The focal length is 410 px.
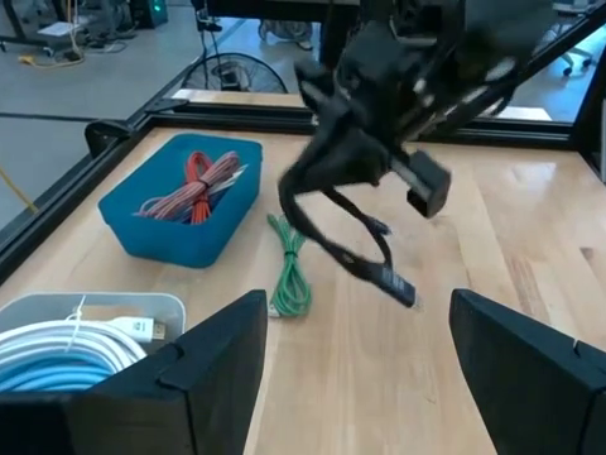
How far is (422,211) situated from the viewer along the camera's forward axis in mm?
321

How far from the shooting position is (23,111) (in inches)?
113.38

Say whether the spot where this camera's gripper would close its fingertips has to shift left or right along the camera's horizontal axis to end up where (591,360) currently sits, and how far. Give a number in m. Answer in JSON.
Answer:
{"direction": "right", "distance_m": 0.033}

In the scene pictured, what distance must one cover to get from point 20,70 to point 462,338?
173.85 inches

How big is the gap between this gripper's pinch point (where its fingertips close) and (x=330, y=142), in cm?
24.2

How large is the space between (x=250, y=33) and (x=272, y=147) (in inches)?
147.05

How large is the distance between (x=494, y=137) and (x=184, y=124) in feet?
1.70

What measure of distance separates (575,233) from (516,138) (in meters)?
0.22

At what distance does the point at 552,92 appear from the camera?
2852 mm

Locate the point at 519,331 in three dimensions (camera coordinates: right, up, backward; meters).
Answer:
(0.042, -0.020, -0.077)

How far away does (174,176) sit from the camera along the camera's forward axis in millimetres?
548

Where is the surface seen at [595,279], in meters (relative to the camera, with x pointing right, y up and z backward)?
(0.312, -0.056, -0.420)

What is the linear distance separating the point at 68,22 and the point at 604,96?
4.46 metres

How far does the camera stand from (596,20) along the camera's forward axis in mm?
554

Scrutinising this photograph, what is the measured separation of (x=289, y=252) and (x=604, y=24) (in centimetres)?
55.7

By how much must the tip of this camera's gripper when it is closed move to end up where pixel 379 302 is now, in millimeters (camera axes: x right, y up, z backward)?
(62, -54, -294)

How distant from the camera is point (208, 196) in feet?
1.62

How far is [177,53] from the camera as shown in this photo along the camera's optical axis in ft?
12.55

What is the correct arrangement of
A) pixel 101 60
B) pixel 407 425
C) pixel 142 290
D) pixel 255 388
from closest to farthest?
pixel 255 388 → pixel 407 425 → pixel 142 290 → pixel 101 60

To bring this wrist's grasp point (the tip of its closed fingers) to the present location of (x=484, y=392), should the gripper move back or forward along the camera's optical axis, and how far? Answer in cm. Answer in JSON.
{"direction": "back", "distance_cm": 2.2}

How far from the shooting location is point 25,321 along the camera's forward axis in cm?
33.0

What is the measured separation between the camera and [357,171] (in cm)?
33.7

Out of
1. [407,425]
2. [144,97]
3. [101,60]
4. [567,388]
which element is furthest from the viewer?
[101,60]

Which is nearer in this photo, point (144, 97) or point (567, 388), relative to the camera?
point (567, 388)

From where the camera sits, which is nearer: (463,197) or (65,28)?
(463,197)

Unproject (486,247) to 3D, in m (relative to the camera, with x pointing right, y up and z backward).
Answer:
(0.213, -0.023, -0.465)
